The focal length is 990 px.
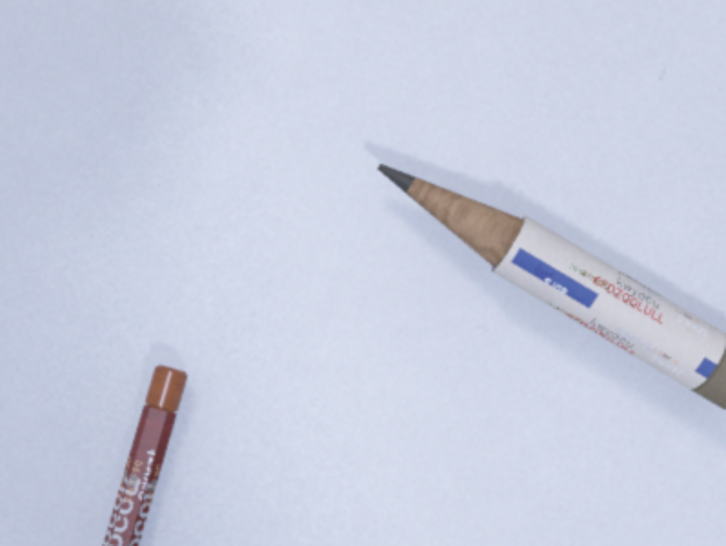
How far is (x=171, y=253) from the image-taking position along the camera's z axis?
289 millimetres

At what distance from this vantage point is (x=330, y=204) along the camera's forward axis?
29.4 centimetres

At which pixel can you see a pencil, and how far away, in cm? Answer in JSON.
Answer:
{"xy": [131, 505], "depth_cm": 27.2}

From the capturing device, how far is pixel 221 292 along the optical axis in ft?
0.948

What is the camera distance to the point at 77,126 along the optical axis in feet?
0.954

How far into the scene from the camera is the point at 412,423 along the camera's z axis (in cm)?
29.0

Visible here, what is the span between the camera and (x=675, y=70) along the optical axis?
0.308 meters

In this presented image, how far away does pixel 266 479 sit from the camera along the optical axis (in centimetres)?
28.5

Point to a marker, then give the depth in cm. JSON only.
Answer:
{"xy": [595, 293], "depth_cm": 27.9}

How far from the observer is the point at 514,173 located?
300 millimetres
